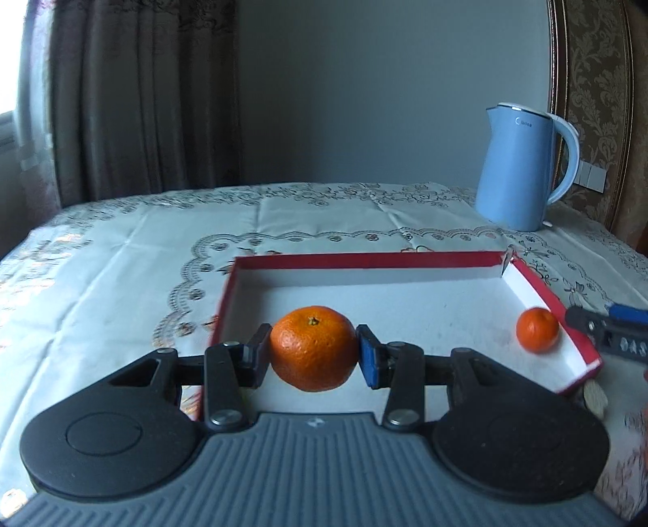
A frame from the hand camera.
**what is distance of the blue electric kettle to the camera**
It's roughly 0.453 m from the lens.

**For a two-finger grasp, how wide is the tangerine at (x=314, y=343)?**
Looks like 0.038 m.

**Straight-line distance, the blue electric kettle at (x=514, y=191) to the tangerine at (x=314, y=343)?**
That's roughly 0.513 m.

